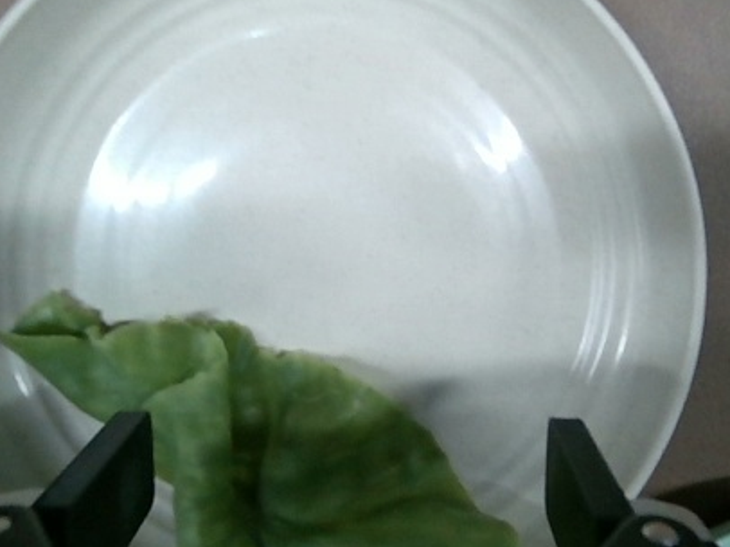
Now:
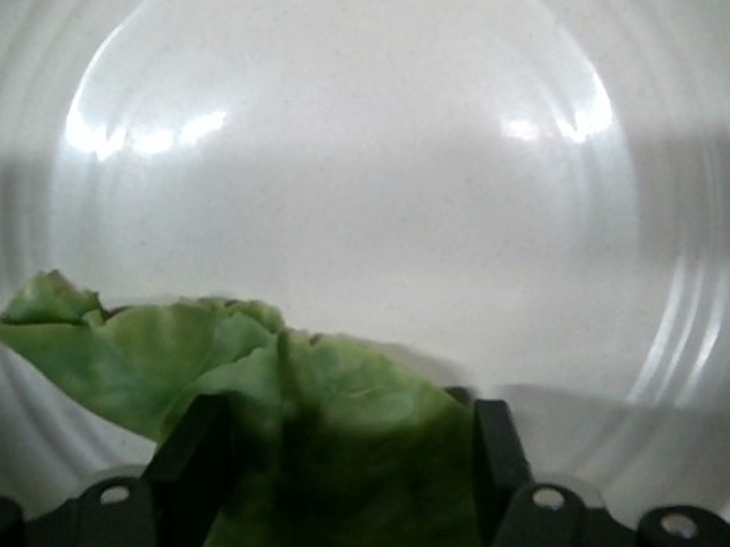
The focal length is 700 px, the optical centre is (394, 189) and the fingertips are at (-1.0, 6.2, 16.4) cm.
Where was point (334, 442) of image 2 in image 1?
[296, 439]
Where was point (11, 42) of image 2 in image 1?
[38, 128]
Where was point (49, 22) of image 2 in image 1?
[67, 112]
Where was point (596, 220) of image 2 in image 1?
[526, 244]
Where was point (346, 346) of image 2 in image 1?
[306, 359]
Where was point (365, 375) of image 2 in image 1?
[320, 382]
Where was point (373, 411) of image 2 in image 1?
[326, 412]
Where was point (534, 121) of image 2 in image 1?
[469, 168]
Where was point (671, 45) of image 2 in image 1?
[572, 100]
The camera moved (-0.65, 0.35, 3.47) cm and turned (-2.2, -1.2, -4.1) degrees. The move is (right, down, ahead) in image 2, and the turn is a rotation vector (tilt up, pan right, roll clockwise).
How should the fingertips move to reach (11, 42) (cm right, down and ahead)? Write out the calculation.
Match in image 1: (38, 128)
Lens distortion: small
Without the rotation = (38, 128) rotated by (2.2, 1.2, 4.1) degrees = (61, 77)
Shift in x = 61 − 11 = 50 px
Pixels from centre = 61 − 394 = -333 px
Depth = (focal length × move right − pixels from centre × move ahead) ÷ shift = (700 × (-0.65) − (-333) × 3.47) ÷ 50 = (-455 − (-1155.51)) ÷ 50 = 700.51 ÷ 50 = 14.0 cm
Right of the camera = (x − centre x) × depth ÷ focal length = (11 − 394) × 14.0 ÷ 700 = -7.7 cm
Down from the camera = (y − centre y) × depth ÷ focal length = (42 − 189) × 14.0 ÷ 700 = -2.9 cm
Offset = (right, down, depth) − fingertips = (-7.7, -2.9, 14.0) − (-1.0, 6.2, 16.4) = (-6.7, -9.1, -2.4) cm
Would the fingertips close on that exact spot? no
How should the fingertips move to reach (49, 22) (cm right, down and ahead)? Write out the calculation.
Match in image 1: (67, 112)
Lens distortion: small
Without the rotation = (67, 112) rotated by (2.2, 1.2, 4.1) degrees = (90, 63)
Shift in x = 90 − 49 = 41 px
Pixels from centre = 90 − 394 = -304 px
Depth = (focal length × move right − pixels from centre × move ahead) ÷ shift = (700 × (-0.65) − (-304) × 3.47) ÷ 41 = (-455 − (-1054.88)) ÷ 41 = 599.88 ÷ 41 = 14.6 cm
Right of the camera = (x − centre x) × depth ÷ focal length = (49 − 394) × 14.6 ÷ 700 = -7.2 cm
Down from the camera = (y − centre y) × depth ÷ focal length = (22 − 189) × 14.6 ÷ 700 = -3.5 cm
Offset = (right, down, depth) − fingertips = (-7.2, -3.5, 14.6) − (-1.0, 6.2, 16.4) = (-6.2, -9.7, -1.8) cm
Would the fingertips close on that exact spot? no
